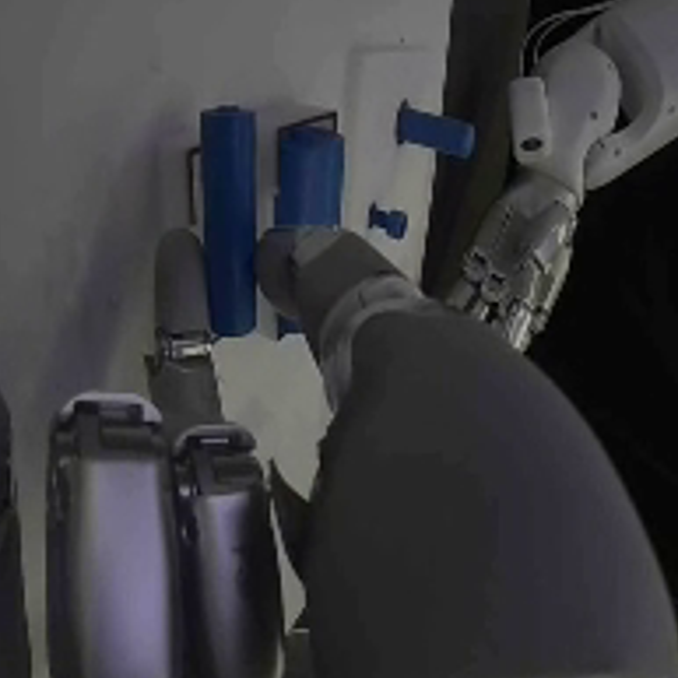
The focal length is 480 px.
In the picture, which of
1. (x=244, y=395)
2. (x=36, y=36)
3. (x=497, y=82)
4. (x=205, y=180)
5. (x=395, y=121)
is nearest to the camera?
(x=36, y=36)

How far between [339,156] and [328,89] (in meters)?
0.054

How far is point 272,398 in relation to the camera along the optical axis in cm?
22.9

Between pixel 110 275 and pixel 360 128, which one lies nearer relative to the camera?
pixel 110 275

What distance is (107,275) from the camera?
128 millimetres

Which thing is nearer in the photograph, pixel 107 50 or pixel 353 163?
pixel 107 50

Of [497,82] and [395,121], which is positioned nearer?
[395,121]

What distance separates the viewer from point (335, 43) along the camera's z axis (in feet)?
0.656

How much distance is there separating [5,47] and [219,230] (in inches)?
2.63

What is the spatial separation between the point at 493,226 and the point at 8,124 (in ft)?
1.194

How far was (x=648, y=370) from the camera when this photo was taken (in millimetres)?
893

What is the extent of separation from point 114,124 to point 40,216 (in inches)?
1.16

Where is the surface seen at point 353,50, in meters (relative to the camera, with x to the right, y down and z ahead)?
(0.009, -0.111, 0.215)

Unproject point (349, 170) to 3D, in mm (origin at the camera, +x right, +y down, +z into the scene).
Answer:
(6, -66, 229)

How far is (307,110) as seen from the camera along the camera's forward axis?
194 mm

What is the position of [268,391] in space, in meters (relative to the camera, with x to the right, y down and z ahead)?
(-0.034, 0.020, 0.226)

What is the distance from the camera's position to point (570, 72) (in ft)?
1.205

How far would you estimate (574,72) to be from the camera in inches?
14.41

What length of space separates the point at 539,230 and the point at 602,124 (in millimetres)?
102

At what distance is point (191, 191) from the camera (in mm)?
134

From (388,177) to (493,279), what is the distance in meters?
0.148

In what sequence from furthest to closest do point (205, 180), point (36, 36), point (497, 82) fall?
1. point (497, 82)
2. point (205, 180)
3. point (36, 36)

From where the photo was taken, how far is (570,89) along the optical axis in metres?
0.365
